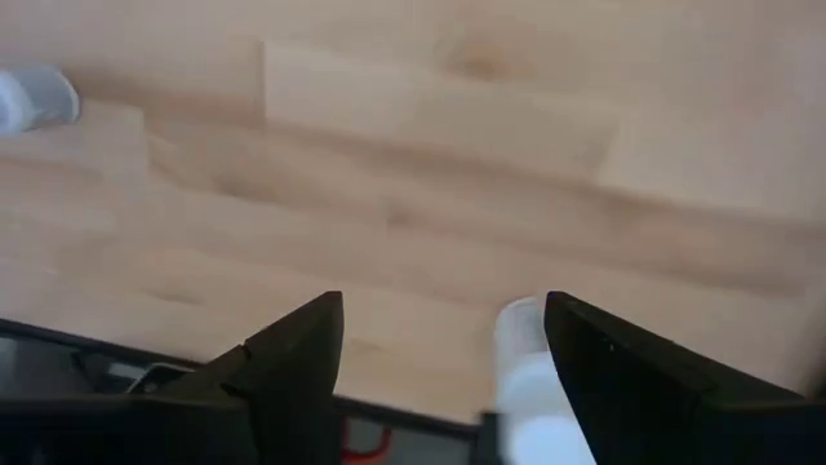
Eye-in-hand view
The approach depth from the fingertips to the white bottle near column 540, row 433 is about 0.045 meters.
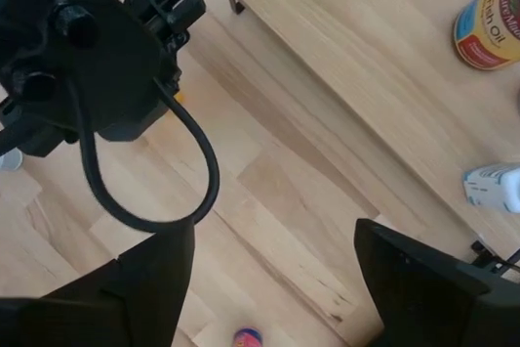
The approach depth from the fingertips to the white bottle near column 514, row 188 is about 0.144 meters.
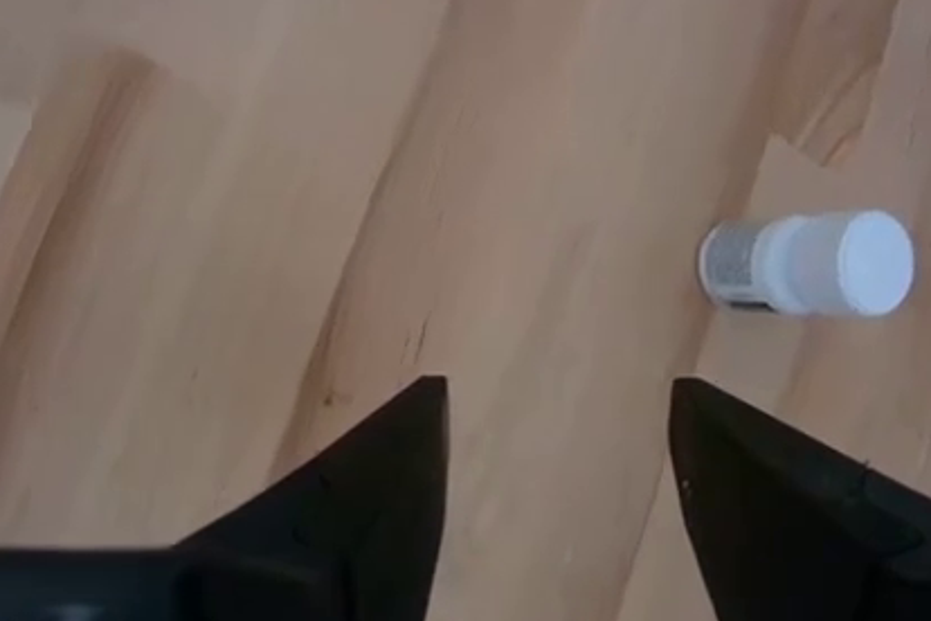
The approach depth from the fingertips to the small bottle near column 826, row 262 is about 0.120 meters.
